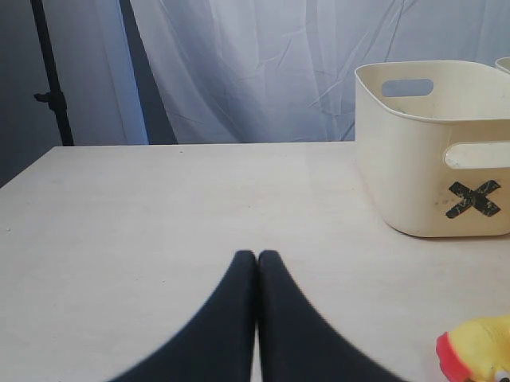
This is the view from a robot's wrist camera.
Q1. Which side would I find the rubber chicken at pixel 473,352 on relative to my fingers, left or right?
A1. Right

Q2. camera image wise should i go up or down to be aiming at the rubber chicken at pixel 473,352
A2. Down

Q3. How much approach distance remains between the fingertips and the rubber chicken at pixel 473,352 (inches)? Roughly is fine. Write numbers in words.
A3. Five inches

